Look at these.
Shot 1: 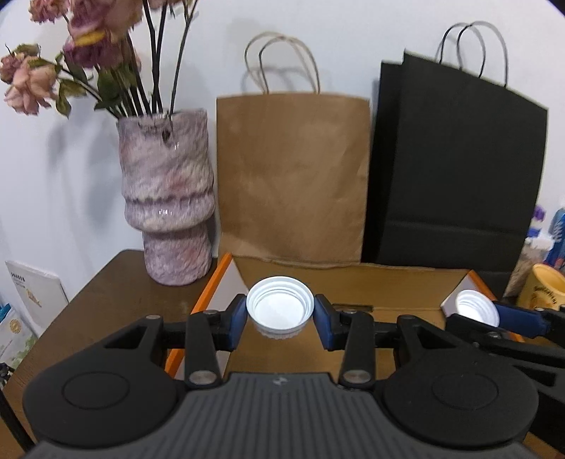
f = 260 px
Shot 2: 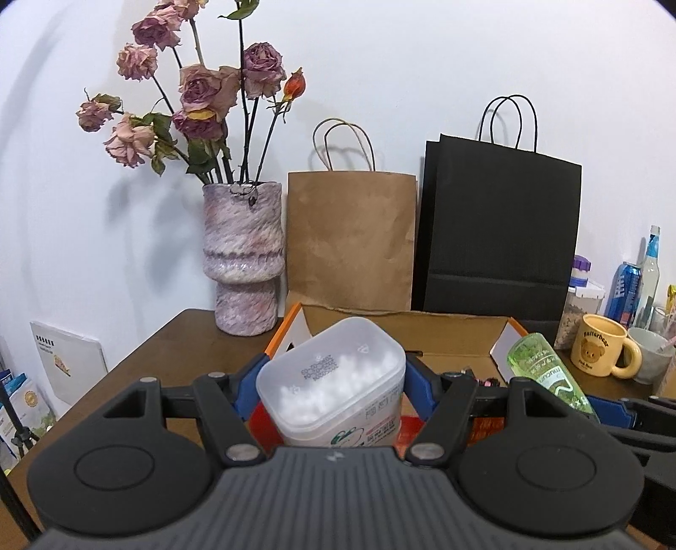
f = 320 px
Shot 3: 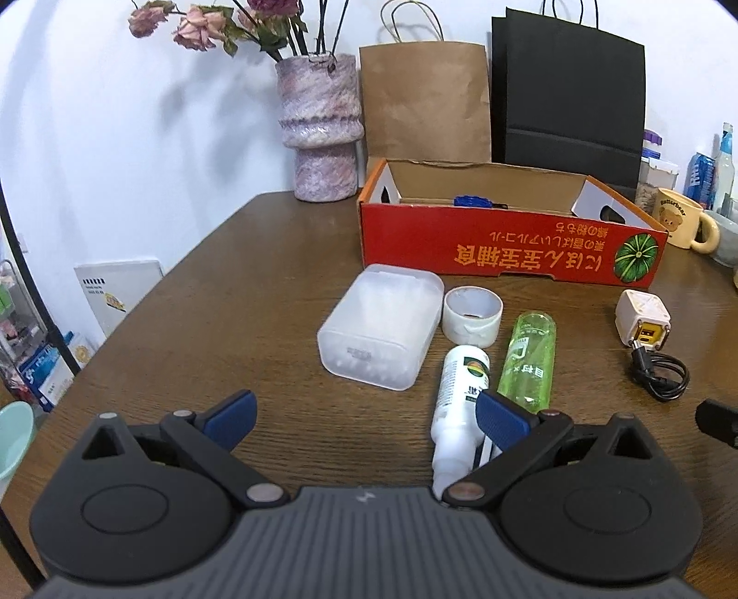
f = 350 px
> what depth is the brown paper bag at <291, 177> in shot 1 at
32.5 centimeters
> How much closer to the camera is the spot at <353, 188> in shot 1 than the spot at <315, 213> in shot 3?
17.1 centimeters
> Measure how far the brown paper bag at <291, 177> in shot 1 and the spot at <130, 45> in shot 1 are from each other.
25.3 centimeters
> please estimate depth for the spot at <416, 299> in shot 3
22.9 centimeters
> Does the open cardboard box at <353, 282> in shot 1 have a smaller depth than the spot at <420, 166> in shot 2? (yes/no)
yes
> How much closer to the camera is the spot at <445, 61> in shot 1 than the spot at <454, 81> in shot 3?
15.6 centimeters
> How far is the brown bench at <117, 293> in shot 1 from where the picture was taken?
33.4 centimeters
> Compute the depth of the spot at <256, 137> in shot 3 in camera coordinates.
58.5 centimeters
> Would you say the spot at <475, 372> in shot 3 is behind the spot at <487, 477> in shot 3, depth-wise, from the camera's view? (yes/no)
yes
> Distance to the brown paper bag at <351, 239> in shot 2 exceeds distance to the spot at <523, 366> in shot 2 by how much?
30.9 centimeters
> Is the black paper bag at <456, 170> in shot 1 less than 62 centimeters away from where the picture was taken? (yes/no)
yes
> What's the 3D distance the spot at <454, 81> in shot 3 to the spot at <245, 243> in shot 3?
39.6 centimeters
